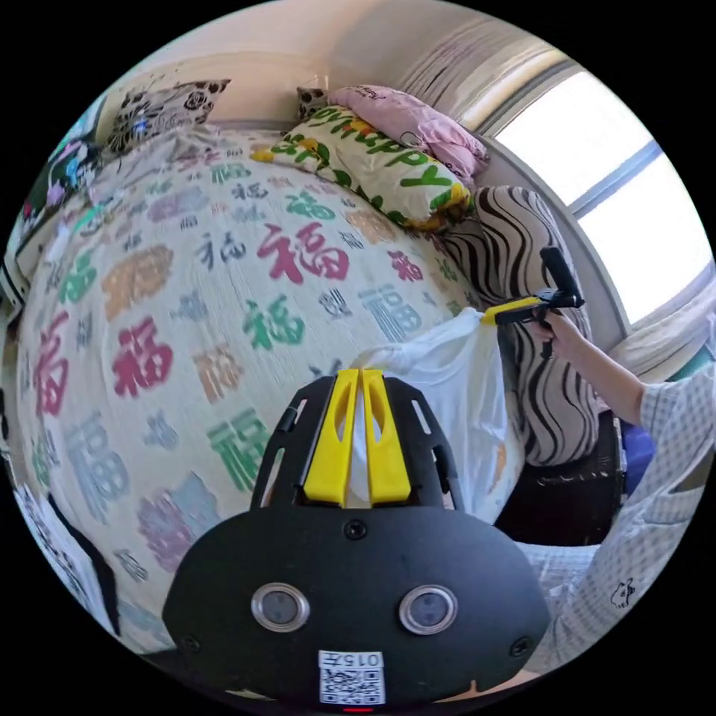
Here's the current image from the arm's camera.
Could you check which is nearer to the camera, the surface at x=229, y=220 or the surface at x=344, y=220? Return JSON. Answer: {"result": "surface at x=229, y=220"}
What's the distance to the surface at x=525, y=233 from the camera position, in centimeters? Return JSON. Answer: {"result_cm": 48.0}
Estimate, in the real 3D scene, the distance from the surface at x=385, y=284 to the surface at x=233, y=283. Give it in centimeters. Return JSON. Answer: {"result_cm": 35.8}
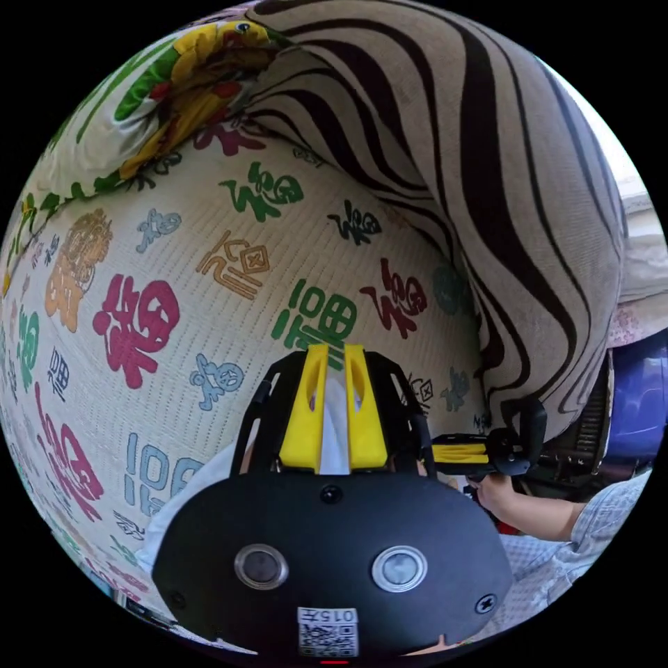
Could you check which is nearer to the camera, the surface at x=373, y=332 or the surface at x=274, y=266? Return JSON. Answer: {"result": "surface at x=274, y=266"}
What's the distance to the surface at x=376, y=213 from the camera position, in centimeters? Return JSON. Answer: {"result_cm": 29.8}
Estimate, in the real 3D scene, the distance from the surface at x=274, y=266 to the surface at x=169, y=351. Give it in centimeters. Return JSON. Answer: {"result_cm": 15.7}
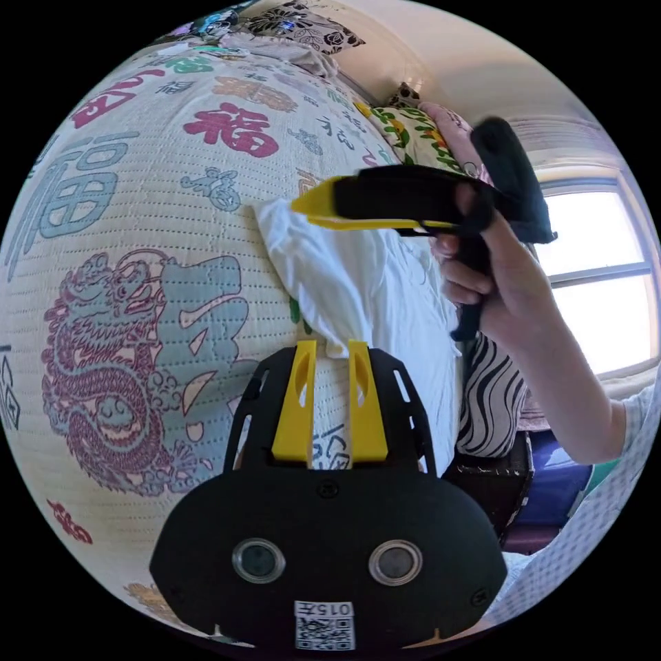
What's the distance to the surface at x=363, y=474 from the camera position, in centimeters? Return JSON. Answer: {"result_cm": 5.0}
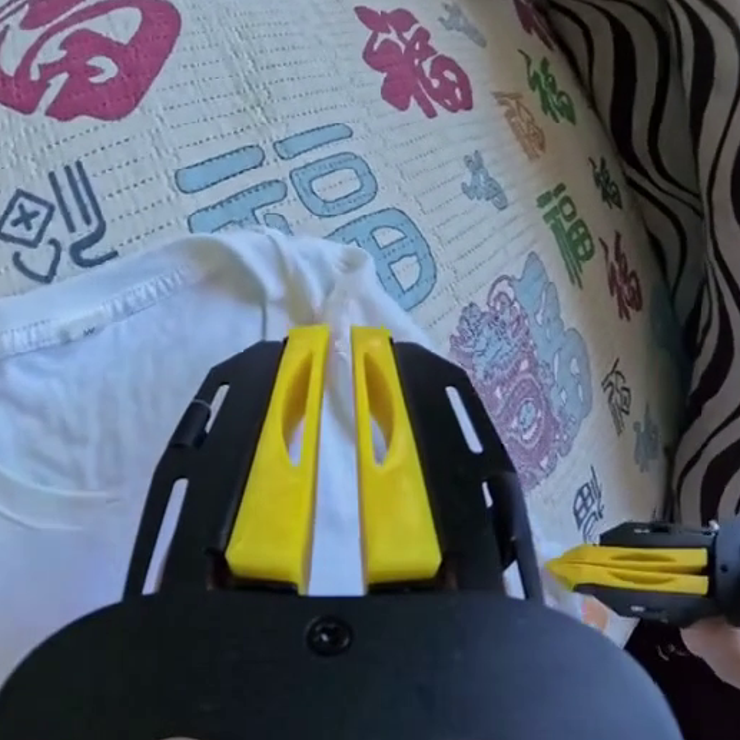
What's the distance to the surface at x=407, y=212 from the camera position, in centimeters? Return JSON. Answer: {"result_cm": 26.8}
